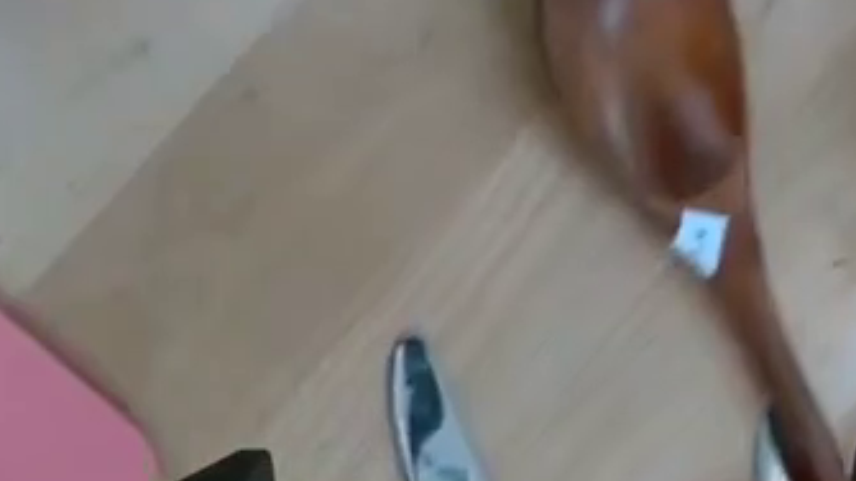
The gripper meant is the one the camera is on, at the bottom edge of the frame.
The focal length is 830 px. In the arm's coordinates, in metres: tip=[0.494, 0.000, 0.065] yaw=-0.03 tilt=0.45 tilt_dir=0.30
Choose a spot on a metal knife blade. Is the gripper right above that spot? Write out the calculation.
Metal knife blade: pixel (443, 472)
Spot straight below the gripper: (401, 364)
Error right in the image: about 0.009 m
Error up in the image: about -0.024 m
Image right, in the arm's axes = (cos(yaw), sin(yaw)) = (cos(-0.03), sin(-0.03)) = (1.000, -0.030)
Image up, in the arm's axes = (-sin(yaw), cos(yaw)) = (0.030, 1.000)
Move = error right * image right + error up * image up = 0.009 * (1.000, -0.030) + (-0.024) * (0.030, 1.000) = (0.008, -0.024) m
Goal = tip + move = (0.494, 0.000) + (0.008, -0.024) = (0.502, -0.024) m
Length of the move = sqrt(0.008^2 + (-0.024)^2) = 0.025 m
Lined up (within 0.02 m)? 0.025 >= 0.02, so no
